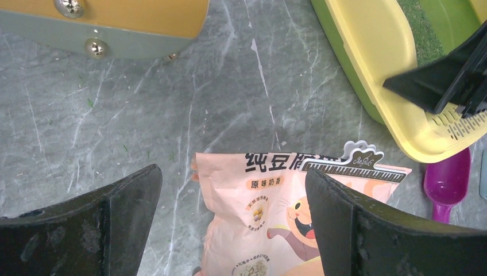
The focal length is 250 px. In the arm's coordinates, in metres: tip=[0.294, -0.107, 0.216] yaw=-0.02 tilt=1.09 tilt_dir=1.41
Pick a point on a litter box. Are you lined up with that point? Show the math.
Litter box: at (366, 25)
Where the gripper would land, going straight down: (208, 175)
Error right in the picture: about 0.204 m
Error up in the picture: about 0.205 m
Picture right, in the arm's axes = (cos(yaw), sin(yaw)) = (cos(-0.02), sin(-0.02)) = (1.000, -0.020)
Picture up, in the arm's axes = (-sin(yaw), cos(yaw)) = (0.020, 1.000)
Move = error right * picture right + error up * picture up = 0.204 * (1.000, -0.020) + 0.205 * (0.020, 1.000) = (0.208, 0.201) m
Target = tip + move = (0.294, -0.107) + (0.208, 0.201) = (0.502, 0.094) m
Distance to move = sqrt(0.208^2 + 0.201^2) = 0.289 m
Lined up (within 0.02 m)? 0.289 >= 0.02, so no
